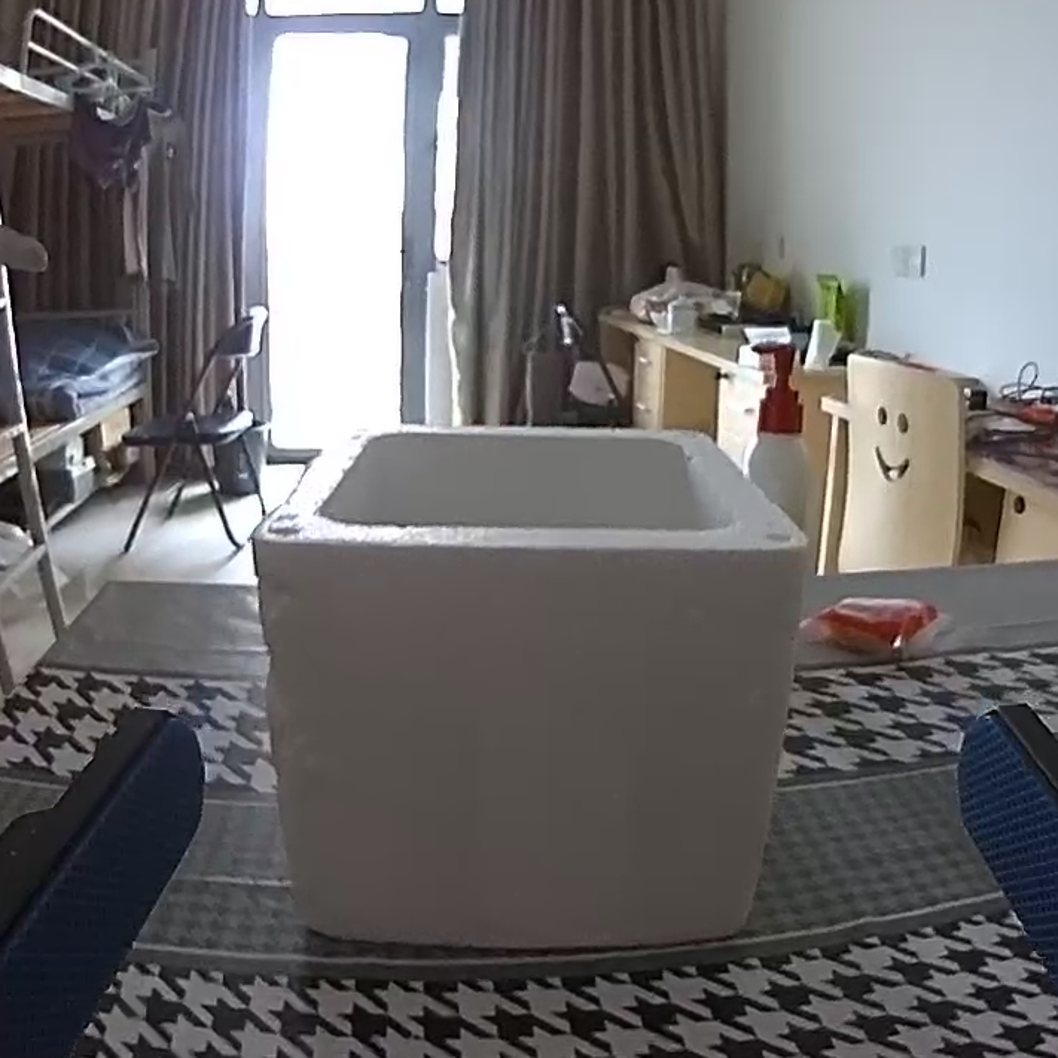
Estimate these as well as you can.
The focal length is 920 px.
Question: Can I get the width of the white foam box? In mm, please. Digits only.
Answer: 166

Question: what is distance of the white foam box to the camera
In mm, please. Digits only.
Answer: 272

